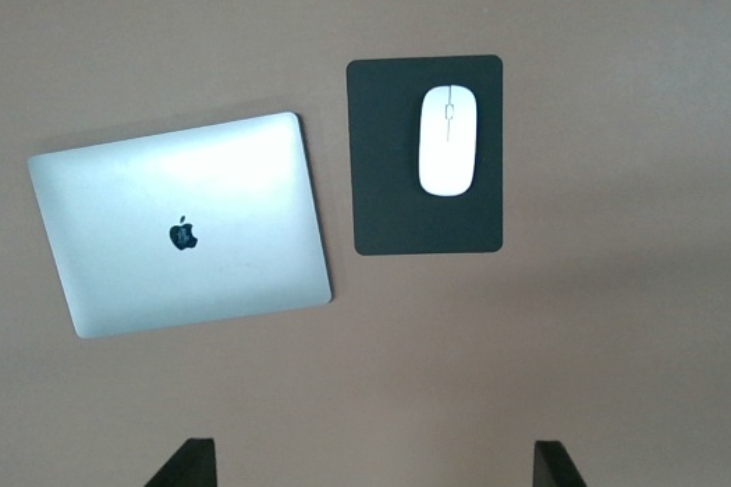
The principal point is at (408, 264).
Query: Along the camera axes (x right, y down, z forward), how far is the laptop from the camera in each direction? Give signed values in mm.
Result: (-254, -41, 596)
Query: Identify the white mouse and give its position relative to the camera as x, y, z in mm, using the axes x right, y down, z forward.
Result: (42, -143, 557)
